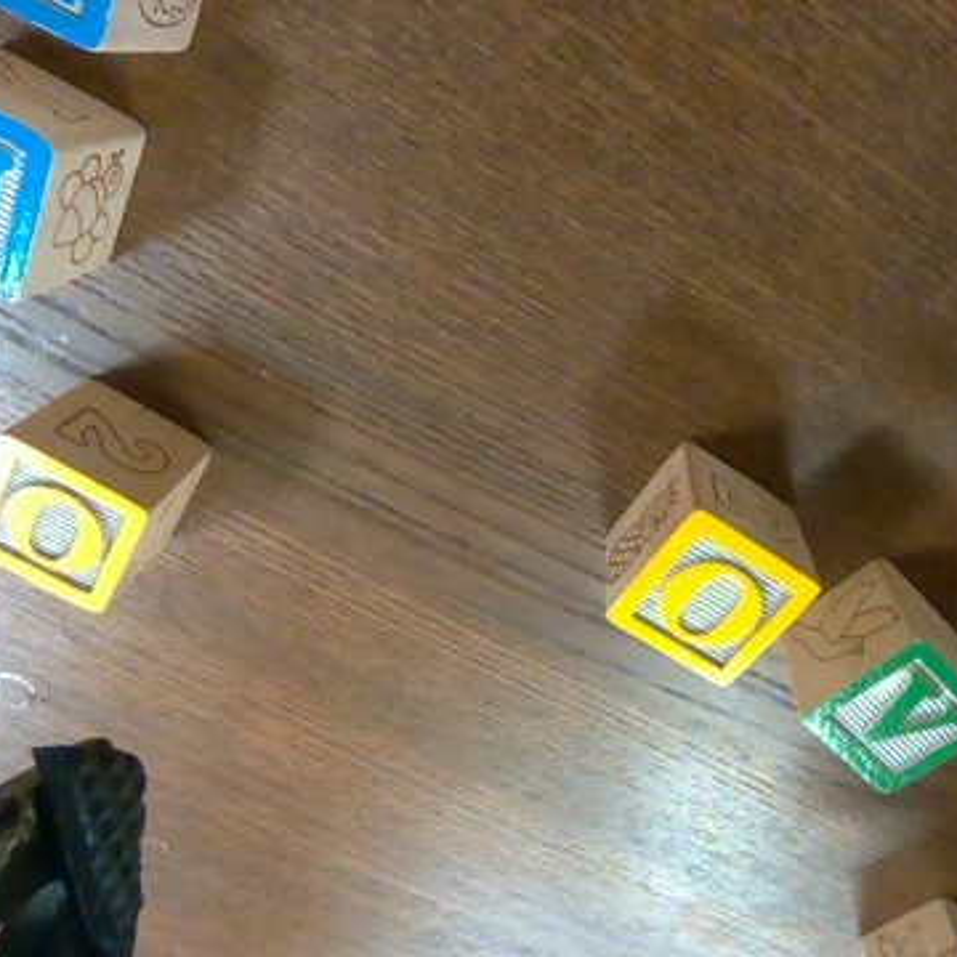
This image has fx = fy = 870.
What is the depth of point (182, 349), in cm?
18.1
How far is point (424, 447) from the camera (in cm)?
18.7
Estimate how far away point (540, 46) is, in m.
0.15
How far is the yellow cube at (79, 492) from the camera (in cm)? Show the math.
Actual span: about 4.2 cm
Edge pixels: (31, 584), (130, 398)
Apparent span = sqrt((130 - 31)^2 + (584 - 398)^2) = 211 px
Depth = focal length * actual span / apparent span = 870 * 4.2 / 211 = 17.3 cm
